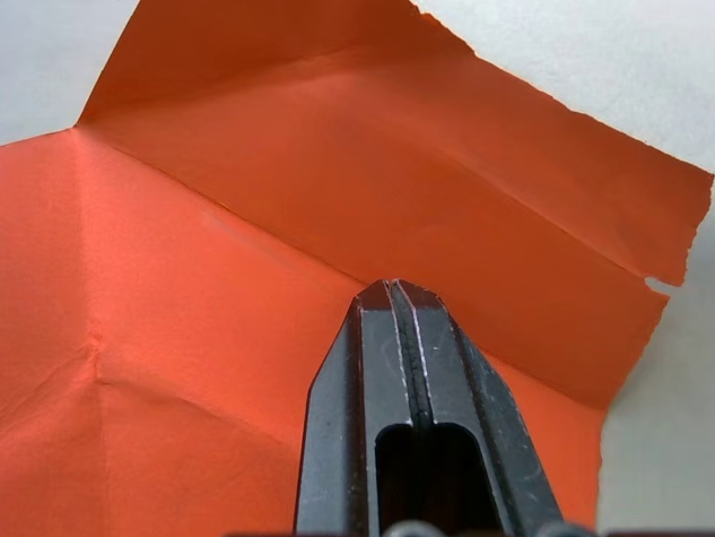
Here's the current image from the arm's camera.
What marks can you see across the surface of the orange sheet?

It has several fold lines and creases running across it.

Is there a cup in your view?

No, there is no cup in view.

What distance separates the creased paper at x=221, y=223 from the camera in centimeters?

10.3

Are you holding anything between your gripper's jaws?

No, the jaws look closed with nothing visible between them.

